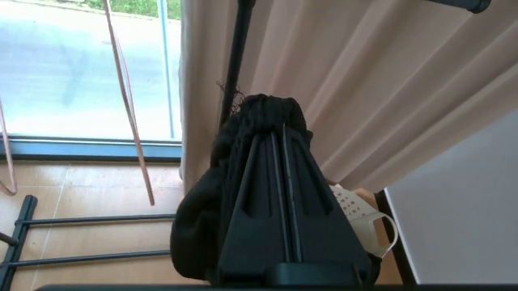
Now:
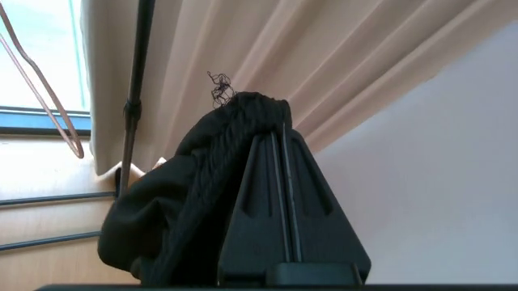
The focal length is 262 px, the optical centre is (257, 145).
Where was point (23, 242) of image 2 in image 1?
[129, 253]
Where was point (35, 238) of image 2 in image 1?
[137, 250]
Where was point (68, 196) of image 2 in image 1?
[162, 215]
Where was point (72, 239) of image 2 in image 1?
[165, 254]
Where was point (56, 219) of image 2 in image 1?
[153, 235]
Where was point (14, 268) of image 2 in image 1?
[123, 274]
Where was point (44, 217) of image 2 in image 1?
[145, 232]
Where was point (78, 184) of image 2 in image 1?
[170, 205]
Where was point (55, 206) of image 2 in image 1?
[153, 223]
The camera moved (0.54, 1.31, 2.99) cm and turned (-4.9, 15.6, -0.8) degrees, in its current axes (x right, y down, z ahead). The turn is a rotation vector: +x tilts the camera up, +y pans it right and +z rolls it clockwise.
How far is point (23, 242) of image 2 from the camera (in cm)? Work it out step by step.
In image 1: (129, 253)
Lens distortion: too large to triangulate
Depth ≈ 88.4 cm
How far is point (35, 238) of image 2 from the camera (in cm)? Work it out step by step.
In image 1: (137, 250)
Lens distortion: too large to triangulate
Depth ≈ 90.9 cm
